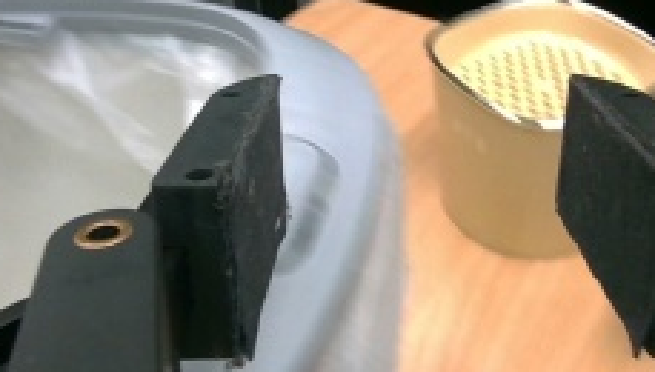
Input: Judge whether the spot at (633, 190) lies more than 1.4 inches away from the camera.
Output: Yes.
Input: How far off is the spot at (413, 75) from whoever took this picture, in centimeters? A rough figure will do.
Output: Around 62 centimeters.
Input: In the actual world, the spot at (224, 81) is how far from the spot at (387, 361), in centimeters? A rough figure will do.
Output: Around 11 centimeters.
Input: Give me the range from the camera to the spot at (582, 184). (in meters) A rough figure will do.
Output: Around 0.10 meters.
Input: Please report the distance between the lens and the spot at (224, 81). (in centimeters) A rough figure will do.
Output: Around 22 centimeters.
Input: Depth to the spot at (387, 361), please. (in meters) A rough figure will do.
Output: Around 0.18 meters.
